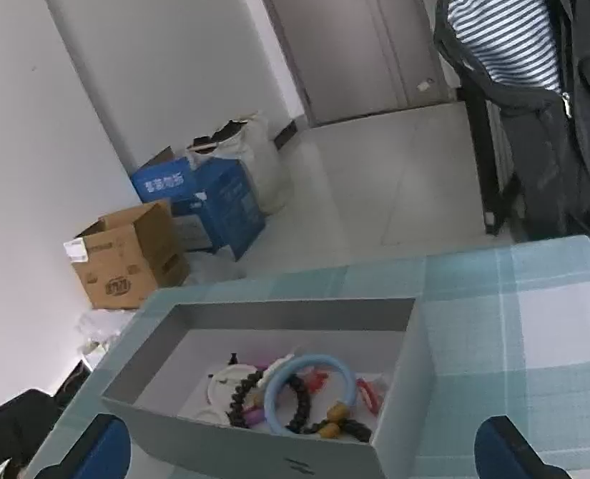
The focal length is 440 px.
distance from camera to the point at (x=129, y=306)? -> 1.07 metres
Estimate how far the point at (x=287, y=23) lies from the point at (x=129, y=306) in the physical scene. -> 1.92 metres
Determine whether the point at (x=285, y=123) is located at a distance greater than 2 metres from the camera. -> yes
